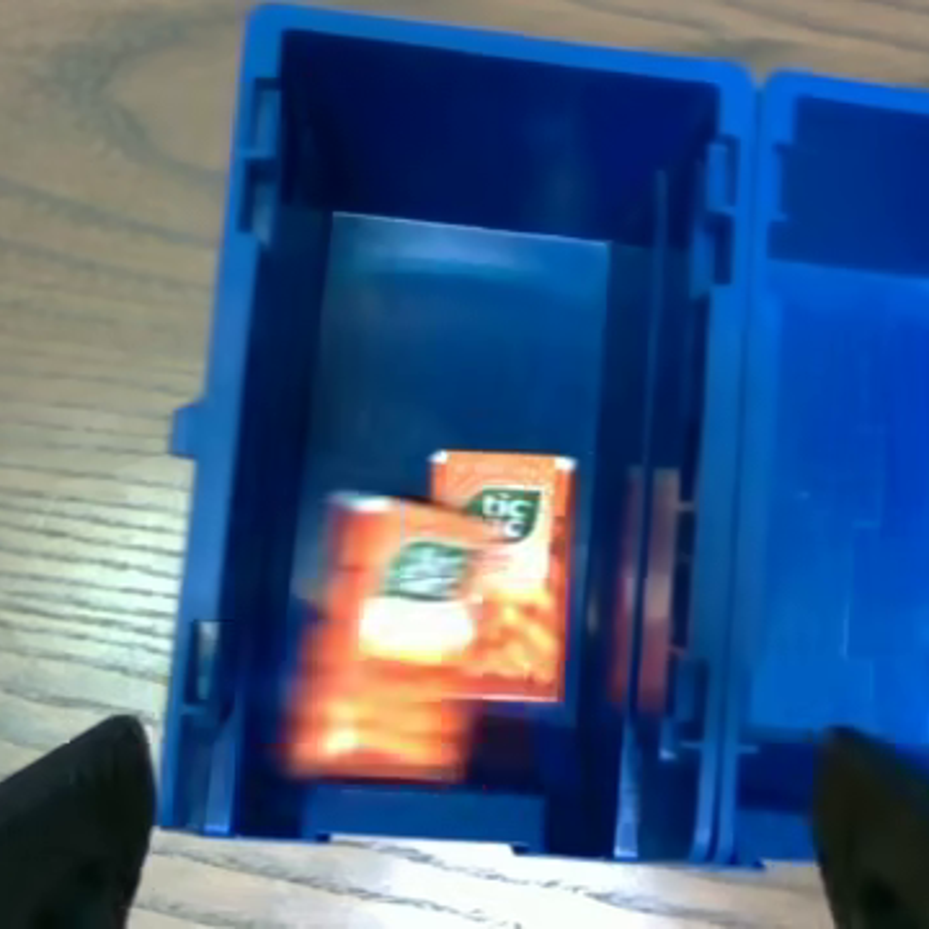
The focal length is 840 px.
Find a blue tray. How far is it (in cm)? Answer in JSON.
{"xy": [876, 305], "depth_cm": 24.2}
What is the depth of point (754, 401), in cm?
15.4
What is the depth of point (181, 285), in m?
0.232
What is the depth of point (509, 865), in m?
0.222
